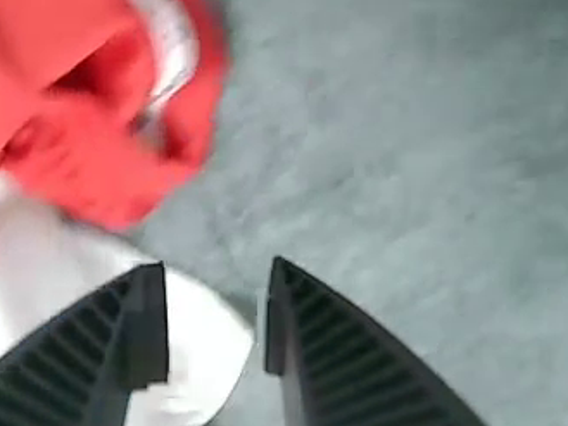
[INFO] the red shirt at [26, 64] camera depth (mm): 207
[INFO] which farther pixel [85, 9] or pixel [232, 228]: pixel [232, 228]
[INFO] pixel [458, 249] range from camera (mm): 258
[INFO] pixel [518, 240] z distance from camera (mm): 256
[INFO] pixel [518, 240] ↔ the red shirt at [26, 64] distance (mm): 160
[INFO] viewer distance to pixel [66, 112] (mm): 226
[INFO] estimated 3D distance, pixel [232, 228] to pixel [125, 161] (mm): 47
[INFO] est. distance pixel [73, 166] to pixel [85, 9] (mm): 53
